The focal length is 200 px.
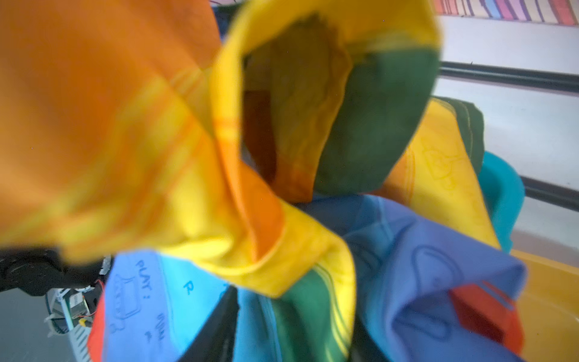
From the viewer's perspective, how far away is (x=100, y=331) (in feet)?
0.426

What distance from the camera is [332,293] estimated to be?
61 millimetres

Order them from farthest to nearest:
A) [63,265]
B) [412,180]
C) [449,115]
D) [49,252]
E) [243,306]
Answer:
[63,265], [49,252], [449,115], [412,180], [243,306]

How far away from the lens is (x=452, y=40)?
38.0 centimetres

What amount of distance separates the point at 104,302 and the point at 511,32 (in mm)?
651

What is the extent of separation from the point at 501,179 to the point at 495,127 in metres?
0.189

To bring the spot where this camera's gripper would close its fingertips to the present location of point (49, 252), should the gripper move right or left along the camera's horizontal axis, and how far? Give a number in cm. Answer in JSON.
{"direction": "left", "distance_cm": 33.8}

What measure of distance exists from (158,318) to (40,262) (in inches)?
11.98

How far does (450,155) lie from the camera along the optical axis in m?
0.128

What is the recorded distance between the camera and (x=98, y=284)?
0.349 m

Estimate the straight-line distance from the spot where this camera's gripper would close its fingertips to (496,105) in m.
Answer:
0.417

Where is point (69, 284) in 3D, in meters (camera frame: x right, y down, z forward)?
(-0.344, 0.159, 0.331)

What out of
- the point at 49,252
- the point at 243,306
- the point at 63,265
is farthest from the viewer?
the point at 63,265

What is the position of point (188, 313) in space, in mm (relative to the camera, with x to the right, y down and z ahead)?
(-53, 72, 118)

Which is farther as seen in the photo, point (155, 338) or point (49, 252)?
point (49, 252)

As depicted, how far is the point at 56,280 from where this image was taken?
312mm

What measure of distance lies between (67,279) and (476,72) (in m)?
0.708

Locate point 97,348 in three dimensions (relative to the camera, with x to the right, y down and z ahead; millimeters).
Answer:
(-113, 98, 126)

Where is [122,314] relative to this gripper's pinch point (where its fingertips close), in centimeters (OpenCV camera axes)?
(-10.2, 3.0, 3.5)

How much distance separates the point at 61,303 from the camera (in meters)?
0.346

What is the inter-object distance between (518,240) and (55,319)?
67.8 centimetres

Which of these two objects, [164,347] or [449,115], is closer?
[164,347]

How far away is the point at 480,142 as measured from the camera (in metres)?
0.170

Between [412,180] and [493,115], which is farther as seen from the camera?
[493,115]

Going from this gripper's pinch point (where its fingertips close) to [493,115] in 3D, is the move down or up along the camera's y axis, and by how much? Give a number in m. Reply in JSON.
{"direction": "up", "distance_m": 0.140}

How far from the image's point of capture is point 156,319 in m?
0.126
